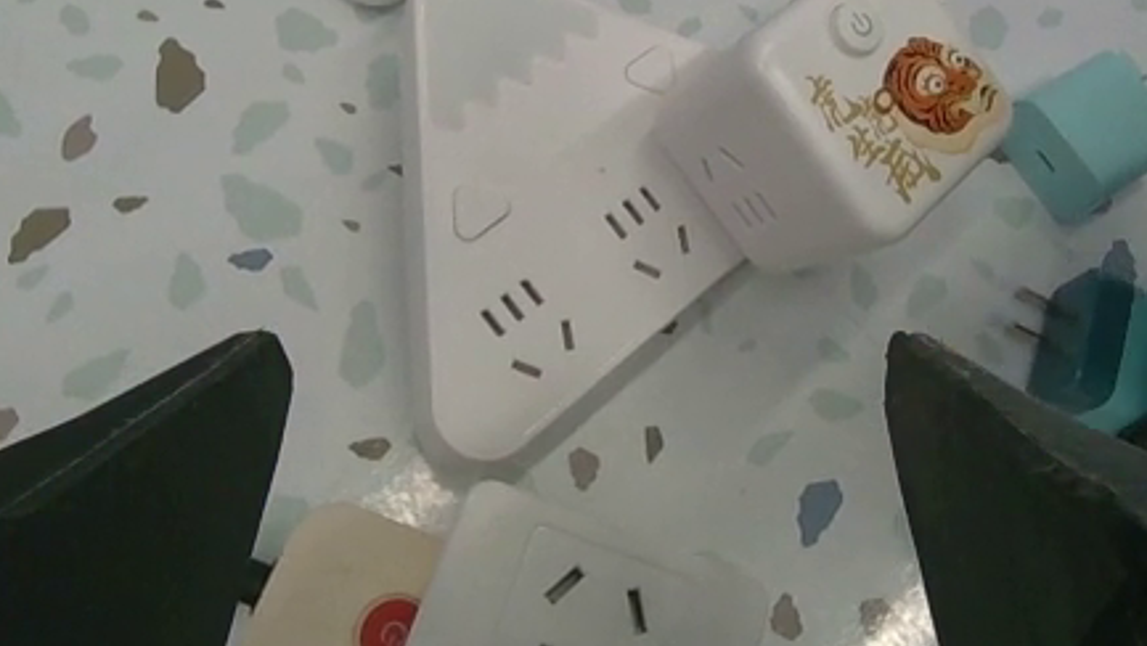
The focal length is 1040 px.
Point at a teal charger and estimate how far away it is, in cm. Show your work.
Pixel: (1090, 133)
Opposite edges: (1049, 82), (1124, 184)
Span in the image = √((1124 - 1049)² + (184 - 82)²) = 127 px
Actual span ≈ 4.0 cm
Distance from the camera = focal length · actual span / span in the image = 1040 · 4.0 / 127 = 32.8 cm
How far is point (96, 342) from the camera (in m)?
0.270
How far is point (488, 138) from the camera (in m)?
0.269
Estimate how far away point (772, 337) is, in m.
0.306
